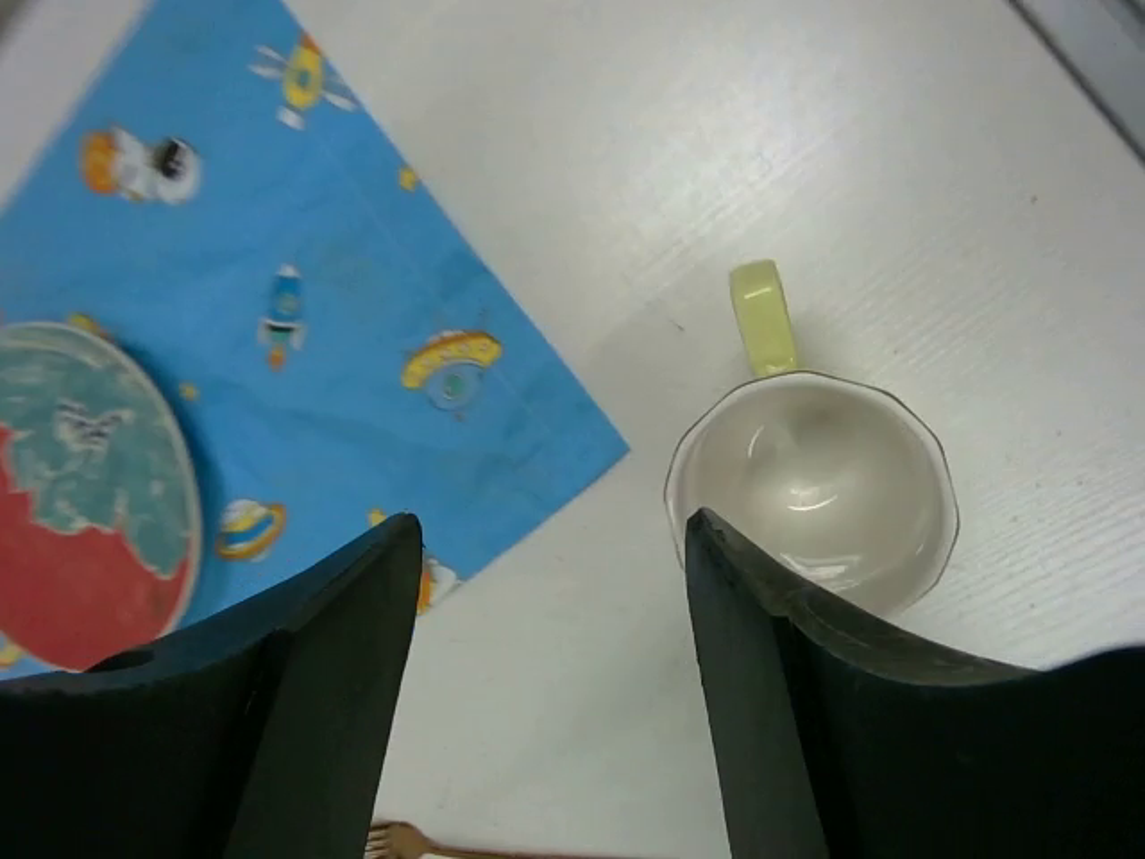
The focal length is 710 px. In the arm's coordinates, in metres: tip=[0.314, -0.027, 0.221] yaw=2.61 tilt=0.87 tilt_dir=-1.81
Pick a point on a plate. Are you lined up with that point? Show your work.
Plate: at (101, 519)
Spot straight below the gripper: (701, 452)
Error right in the image: about -0.361 m
Error up in the image: about -0.043 m
Image right, in the arm's axes = (cos(yaw), sin(yaw)) = (cos(2.61), sin(2.61)) = (-0.862, 0.507)
Image up, in the arm's axes = (-sin(yaw), cos(yaw)) = (-0.507, -0.862)
Move = error right * image right + error up * image up = -0.361 * (-0.862, 0.507) + (-0.043) * (-0.507, -0.862) = (0.333, -0.146) m
Goal = tip + move = (0.314, -0.027) + (0.333, -0.146) = (0.647, -0.173) m
Length of the move = sqrt(0.333^2 + (-0.146)^2) = 0.364 m
Lined up (within 0.02 m)? 0.364 >= 0.02, so no
